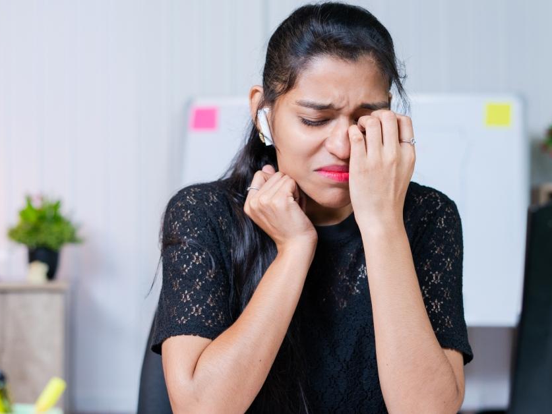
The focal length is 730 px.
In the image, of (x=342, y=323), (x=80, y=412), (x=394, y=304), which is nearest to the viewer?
(x=394, y=304)

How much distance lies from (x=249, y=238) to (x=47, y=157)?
201 centimetres

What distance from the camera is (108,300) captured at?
2.99 meters

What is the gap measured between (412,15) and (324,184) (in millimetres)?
2112

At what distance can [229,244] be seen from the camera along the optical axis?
118 centimetres

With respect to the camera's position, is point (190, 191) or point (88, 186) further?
point (88, 186)

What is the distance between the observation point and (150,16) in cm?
302

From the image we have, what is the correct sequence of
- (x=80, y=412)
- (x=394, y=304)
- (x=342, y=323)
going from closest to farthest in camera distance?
(x=394, y=304) < (x=342, y=323) < (x=80, y=412)

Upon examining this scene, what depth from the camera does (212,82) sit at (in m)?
3.00

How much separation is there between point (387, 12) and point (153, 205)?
1.25 metres

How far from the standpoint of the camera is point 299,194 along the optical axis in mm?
1179

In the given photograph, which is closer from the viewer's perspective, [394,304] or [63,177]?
[394,304]

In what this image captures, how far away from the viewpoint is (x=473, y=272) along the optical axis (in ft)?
8.58

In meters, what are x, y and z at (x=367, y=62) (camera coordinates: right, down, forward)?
(0.14, -0.22, 1.09)

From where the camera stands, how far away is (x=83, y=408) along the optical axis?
2.97 meters

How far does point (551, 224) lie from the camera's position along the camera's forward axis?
0.57m

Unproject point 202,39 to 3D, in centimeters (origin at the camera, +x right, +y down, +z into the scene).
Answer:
(-30, -68, 302)

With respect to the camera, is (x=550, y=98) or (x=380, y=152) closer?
(x=380, y=152)

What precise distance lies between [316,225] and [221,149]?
1537 mm

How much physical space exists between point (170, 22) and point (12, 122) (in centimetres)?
75

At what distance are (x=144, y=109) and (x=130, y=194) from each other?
35cm

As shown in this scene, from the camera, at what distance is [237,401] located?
98 centimetres

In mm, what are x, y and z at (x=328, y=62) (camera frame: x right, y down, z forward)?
(79, -216, 1089)
